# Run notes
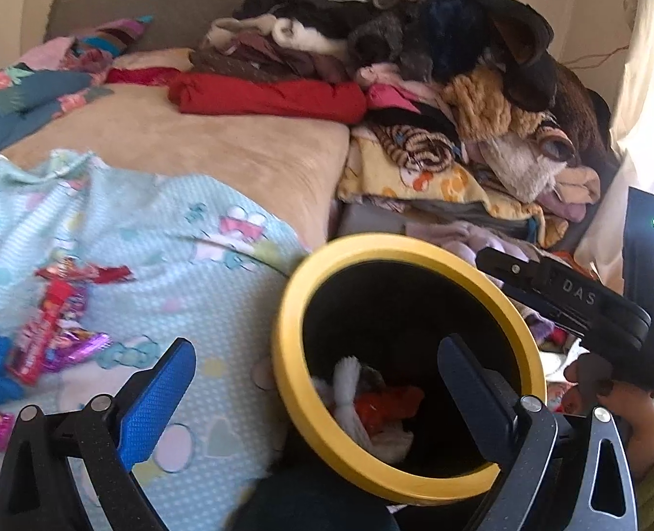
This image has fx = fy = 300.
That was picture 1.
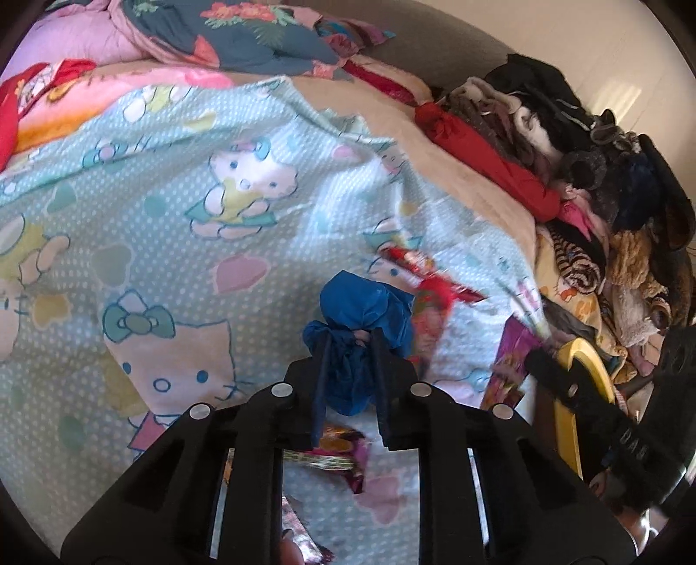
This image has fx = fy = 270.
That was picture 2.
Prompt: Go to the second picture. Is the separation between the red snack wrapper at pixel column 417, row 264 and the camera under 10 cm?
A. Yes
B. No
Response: B

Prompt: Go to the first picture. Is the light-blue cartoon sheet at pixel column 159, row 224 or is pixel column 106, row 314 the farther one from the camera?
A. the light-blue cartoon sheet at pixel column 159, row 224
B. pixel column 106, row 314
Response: A

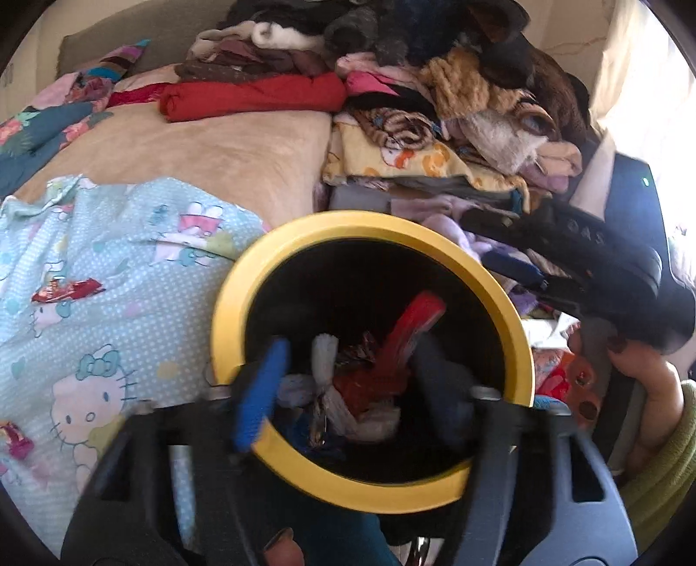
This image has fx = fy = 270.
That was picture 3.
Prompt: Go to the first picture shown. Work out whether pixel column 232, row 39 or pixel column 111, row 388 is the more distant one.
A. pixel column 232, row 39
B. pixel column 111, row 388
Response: A

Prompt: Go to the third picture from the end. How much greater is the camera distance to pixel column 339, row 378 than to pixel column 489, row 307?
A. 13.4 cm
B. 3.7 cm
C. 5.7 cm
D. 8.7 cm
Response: C

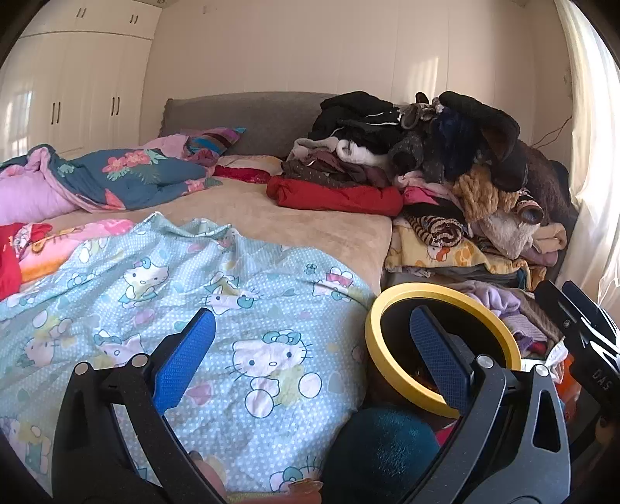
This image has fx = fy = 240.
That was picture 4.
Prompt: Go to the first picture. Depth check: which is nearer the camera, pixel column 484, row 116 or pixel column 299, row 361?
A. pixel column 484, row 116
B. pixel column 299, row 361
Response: B

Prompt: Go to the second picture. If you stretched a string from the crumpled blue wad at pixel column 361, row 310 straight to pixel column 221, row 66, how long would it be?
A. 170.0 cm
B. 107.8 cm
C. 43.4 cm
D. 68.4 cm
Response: D

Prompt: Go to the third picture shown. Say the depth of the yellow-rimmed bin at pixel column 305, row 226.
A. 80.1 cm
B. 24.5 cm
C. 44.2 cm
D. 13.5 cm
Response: B

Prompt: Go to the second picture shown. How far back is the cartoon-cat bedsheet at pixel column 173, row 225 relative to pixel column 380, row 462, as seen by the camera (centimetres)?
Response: 2.8 cm.

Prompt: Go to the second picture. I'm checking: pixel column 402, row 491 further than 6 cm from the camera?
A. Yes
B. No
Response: A

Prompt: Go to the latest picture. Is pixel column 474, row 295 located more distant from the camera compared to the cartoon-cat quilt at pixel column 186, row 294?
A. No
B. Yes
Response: B

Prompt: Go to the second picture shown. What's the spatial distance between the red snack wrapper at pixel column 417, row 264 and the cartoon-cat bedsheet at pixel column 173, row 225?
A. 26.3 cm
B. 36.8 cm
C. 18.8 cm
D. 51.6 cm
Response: C

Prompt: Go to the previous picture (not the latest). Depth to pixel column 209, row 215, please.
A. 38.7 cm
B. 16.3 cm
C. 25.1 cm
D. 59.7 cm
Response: C

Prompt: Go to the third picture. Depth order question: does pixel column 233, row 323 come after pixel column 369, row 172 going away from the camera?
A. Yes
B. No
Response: B

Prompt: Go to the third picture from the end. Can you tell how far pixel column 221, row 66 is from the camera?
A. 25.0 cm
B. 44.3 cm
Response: B

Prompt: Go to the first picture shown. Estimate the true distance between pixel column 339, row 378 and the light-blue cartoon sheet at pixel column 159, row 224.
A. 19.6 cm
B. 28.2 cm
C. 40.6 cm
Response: B

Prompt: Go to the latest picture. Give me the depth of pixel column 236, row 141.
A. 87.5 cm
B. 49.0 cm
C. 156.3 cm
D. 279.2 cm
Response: C

